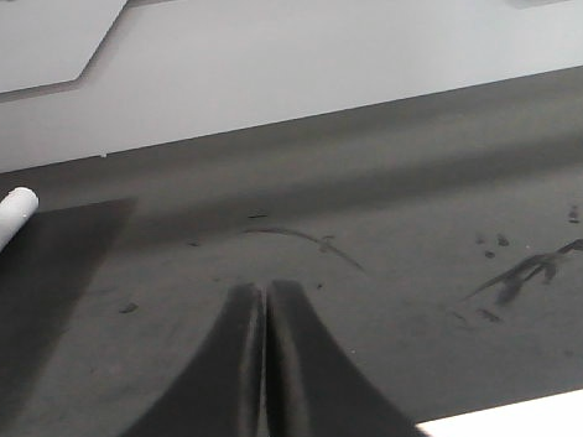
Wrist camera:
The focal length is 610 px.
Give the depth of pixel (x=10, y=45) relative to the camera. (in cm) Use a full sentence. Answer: Pixel (x=10, y=45) appears at a camera distance of 87 centimetres.
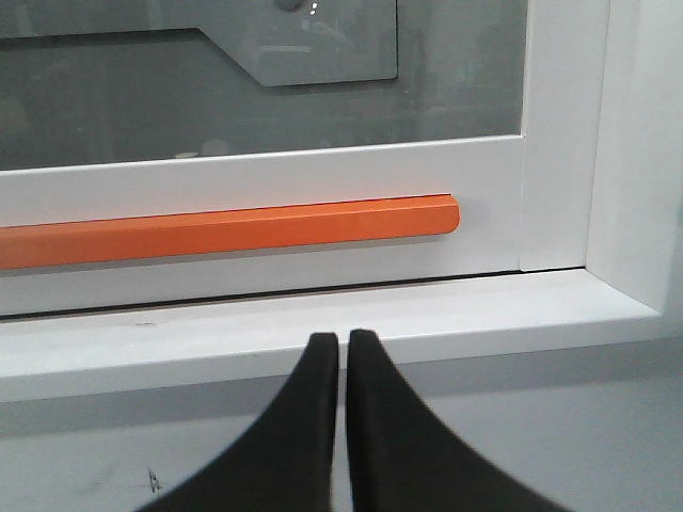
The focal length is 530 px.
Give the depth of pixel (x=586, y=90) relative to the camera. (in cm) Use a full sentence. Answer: Pixel (x=586, y=90) appears at a camera distance of 37 centimetres.
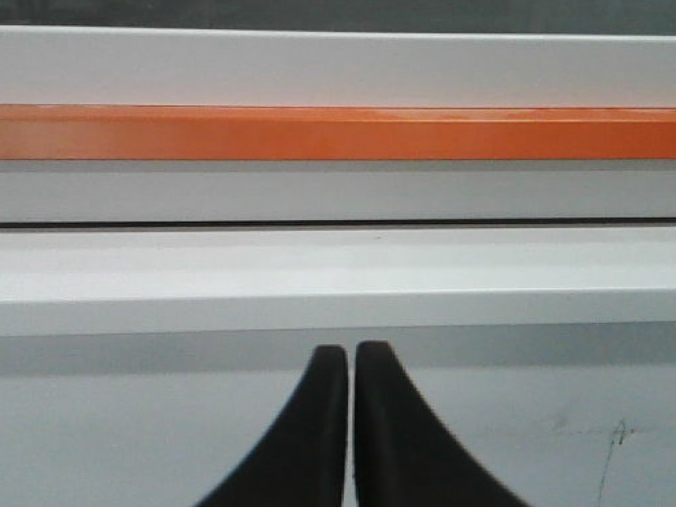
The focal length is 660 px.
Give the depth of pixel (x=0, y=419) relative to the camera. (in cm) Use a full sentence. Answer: Pixel (x=0, y=419) appears at a camera distance of 33 centimetres.
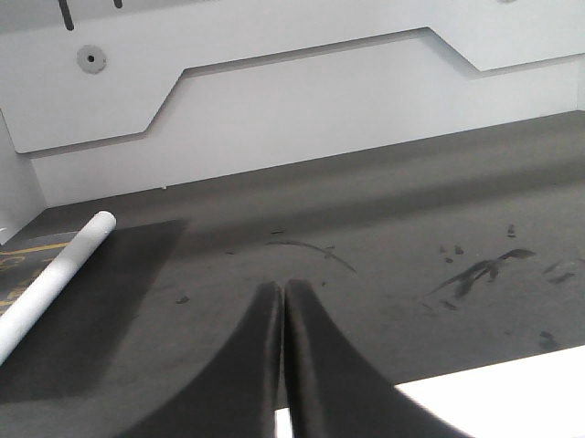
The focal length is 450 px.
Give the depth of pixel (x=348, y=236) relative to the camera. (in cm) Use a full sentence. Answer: Pixel (x=348, y=236) appears at a camera distance of 61 centimetres.
